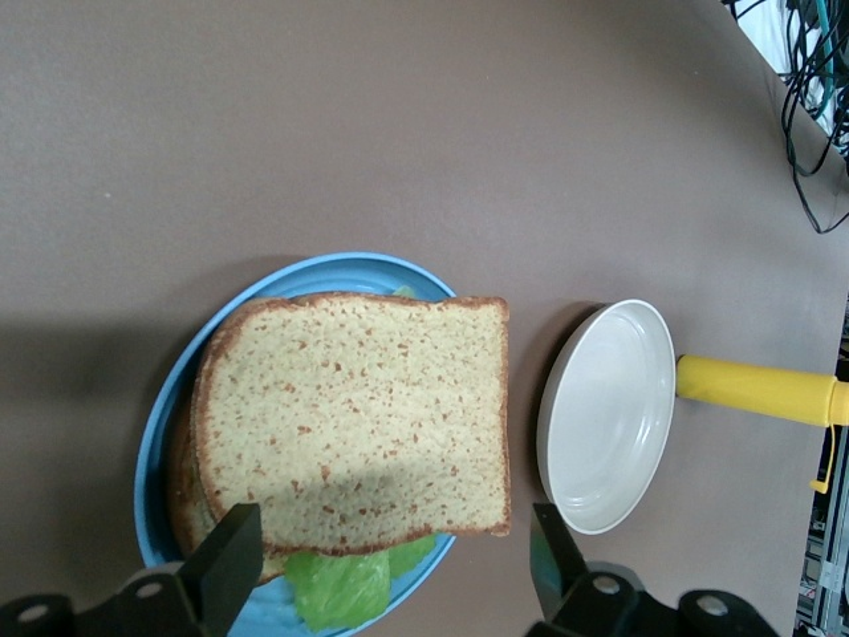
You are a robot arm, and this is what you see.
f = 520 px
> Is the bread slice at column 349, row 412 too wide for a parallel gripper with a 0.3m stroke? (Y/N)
N.
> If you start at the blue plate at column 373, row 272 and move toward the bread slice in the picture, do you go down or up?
Down.
